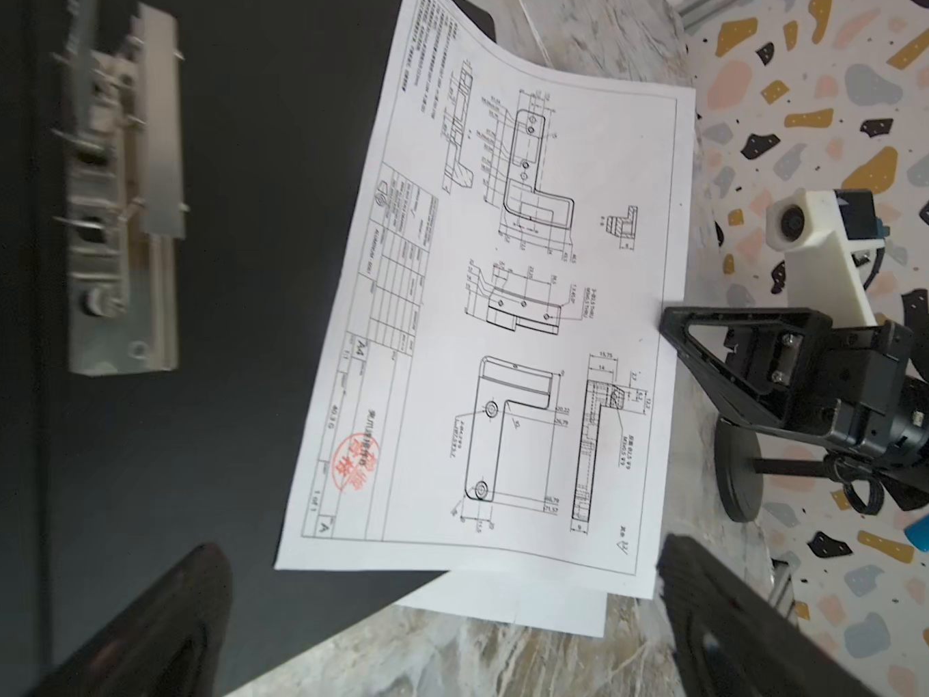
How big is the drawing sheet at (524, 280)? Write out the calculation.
True size ≈ 29.8 cm
Opposite edges: (465, 569), (567, 74)
Size in the image = √((567 - 465)² + (569 - 74)²) = 505 px
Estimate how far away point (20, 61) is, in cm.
13.6
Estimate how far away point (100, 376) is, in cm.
14.0
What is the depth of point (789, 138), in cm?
59.9
